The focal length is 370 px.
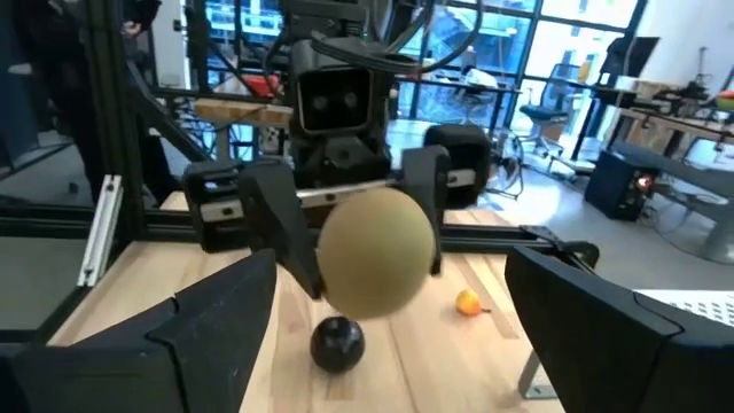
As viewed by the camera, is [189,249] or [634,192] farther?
[634,192]

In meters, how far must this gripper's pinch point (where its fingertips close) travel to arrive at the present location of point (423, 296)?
0.445

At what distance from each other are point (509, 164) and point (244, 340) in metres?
3.458

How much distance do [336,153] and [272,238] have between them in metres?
0.067

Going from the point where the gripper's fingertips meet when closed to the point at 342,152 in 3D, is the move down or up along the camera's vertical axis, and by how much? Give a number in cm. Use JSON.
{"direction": "up", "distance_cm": 5.0}

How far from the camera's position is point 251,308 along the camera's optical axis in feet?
0.290

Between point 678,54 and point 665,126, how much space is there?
1.095 metres

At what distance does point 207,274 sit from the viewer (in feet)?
1.697

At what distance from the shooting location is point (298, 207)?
0.189m

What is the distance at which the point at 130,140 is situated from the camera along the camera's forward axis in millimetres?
508

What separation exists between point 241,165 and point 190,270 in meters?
0.376

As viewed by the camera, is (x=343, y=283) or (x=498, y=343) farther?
(x=498, y=343)

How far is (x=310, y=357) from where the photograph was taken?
41.0cm

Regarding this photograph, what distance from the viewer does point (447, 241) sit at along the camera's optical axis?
0.654 metres

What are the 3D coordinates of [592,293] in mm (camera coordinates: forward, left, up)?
(75, -46, -18)

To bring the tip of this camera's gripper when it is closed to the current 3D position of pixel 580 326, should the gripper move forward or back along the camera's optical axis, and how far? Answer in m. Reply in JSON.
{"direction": "back", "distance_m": 0.032}

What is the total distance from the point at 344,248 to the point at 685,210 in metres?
3.843

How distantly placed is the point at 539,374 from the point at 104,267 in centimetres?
56.0

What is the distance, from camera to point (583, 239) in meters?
2.693

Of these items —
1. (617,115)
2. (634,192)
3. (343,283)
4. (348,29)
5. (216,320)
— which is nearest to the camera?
(216,320)

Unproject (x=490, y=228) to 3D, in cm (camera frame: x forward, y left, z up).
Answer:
(71.9, -24.0, -4.8)

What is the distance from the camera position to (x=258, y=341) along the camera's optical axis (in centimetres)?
9.4

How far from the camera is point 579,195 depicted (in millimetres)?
3545

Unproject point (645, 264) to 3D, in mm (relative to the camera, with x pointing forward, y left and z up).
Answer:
(2439, -1842, -400)

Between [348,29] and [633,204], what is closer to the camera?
[348,29]

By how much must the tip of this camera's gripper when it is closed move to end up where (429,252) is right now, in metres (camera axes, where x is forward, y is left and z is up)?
(0.044, -0.016, -0.002)

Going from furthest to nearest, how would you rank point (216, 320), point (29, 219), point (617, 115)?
point (617, 115) → point (29, 219) → point (216, 320)
